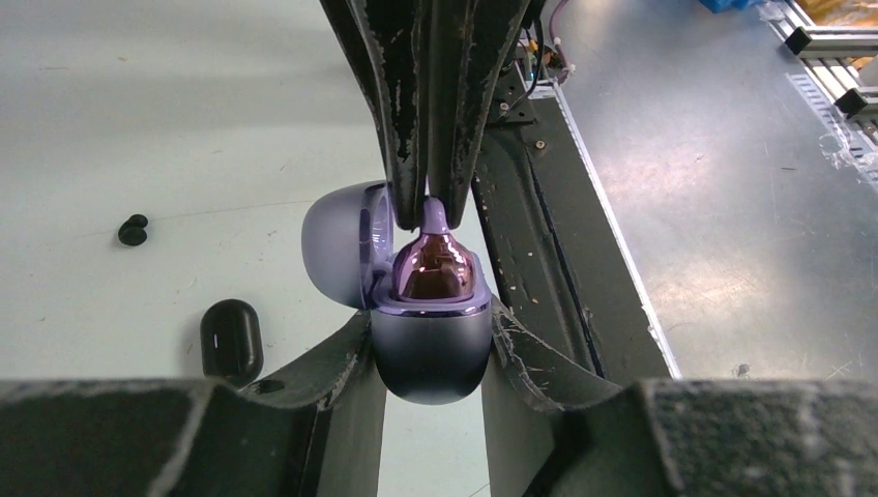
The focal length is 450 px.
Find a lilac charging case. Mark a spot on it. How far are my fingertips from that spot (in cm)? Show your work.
Where the fingertips would meet: pixel (437, 306), depth ≈ 14.9 cm
Lilac charging case: pixel (431, 333), depth ≈ 9.1 cm
Forward = object depth - fingertip depth = 9.1 - 14.9 = -5.8 cm
Right of the fingertips ≈ -0.1 cm
Down from the fingertips ≈ -0.2 cm
Distance = sqrt(forward^2 + right^2 + down^2) = sqrt((-5.8)^2 + (-0.1)^2 + (-0.2)^2) = 5.8 cm
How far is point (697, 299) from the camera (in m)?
0.398
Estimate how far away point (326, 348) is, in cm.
9.7
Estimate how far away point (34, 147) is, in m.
0.390
